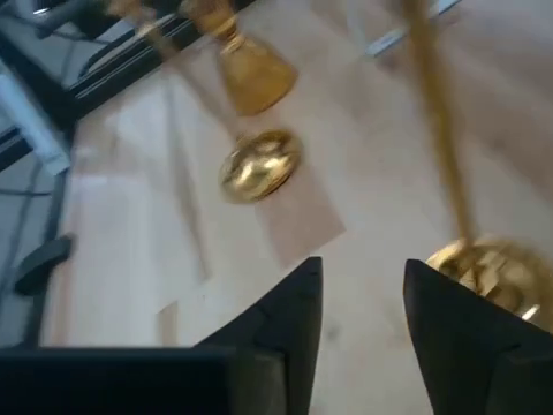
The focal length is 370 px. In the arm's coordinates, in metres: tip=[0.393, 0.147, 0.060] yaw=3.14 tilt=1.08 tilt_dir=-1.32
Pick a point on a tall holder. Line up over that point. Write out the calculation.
Tall holder: at (501, 270)
Going straight down, the gripper lands at: (426, 347)
Error right in the picture ≈ 0.039 m
Error up in the picture ≈ 0.027 m
Picture right, in the arm's axes = (cos(yaw), sin(yaw)) = (cos(3.14), sin(3.14)) = (-1.000, 0.002)
Picture up, in the arm's axes = (-sin(yaw), cos(yaw)) = (-0.002, -1.000)
Move = error right × picture right + error up × picture up = 0.039 × (-1.000, 0.002) + 0.027 × (-0.002, -1.000) = (-0.039, -0.027) m
Goal = tip + move = (0.393, 0.147) + (-0.039, -0.027) = (0.354, 0.120) m
Length of the move = √((-0.039)² + (-0.027)²) = 0.047 m
Lined up to begin with (within 0.02 m)? 0.047 ≥ 0.02, so no
